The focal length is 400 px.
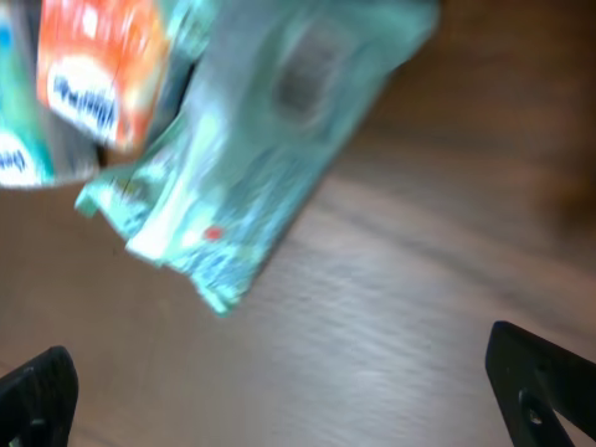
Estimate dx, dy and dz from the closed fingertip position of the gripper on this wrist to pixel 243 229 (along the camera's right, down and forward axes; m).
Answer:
(-0.010, -0.033, 0.035)

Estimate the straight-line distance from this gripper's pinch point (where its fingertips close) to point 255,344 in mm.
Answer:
90

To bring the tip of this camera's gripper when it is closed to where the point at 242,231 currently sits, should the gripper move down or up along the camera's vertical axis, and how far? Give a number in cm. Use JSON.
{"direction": "up", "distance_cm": 3.2}

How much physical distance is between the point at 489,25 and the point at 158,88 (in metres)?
0.102

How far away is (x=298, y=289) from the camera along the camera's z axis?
162mm

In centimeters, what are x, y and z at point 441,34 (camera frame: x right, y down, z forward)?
(4.0, -5.3, 11.5)

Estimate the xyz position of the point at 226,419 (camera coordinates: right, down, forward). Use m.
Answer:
(-0.037, 0.101, 0.206)

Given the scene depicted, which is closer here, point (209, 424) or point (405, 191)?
point (405, 191)

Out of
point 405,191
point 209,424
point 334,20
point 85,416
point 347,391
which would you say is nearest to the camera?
point 334,20

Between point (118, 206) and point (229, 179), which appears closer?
point (229, 179)

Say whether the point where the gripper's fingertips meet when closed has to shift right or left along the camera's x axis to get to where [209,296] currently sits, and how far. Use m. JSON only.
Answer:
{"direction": "left", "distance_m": 0.030}

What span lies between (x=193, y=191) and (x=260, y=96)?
0.033 meters

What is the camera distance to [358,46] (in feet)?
0.352

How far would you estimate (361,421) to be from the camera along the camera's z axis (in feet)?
0.557

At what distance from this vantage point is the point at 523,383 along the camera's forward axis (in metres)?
0.083

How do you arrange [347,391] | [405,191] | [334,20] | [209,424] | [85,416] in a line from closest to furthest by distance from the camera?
[334,20]
[405,191]
[347,391]
[209,424]
[85,416]

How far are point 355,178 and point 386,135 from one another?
0.017 m

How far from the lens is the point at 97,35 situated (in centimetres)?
12.8

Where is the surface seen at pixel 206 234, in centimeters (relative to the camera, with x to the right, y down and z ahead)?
(-2.9, 0.3, 12.6)

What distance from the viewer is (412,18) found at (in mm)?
106

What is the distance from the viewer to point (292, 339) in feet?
0.562

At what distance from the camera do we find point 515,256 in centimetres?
12.6

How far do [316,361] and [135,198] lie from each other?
0.098 metres

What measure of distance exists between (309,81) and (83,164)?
120mm

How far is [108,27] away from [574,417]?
0.155 meters

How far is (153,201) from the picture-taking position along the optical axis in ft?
0.434

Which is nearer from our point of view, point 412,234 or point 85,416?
point 412,234
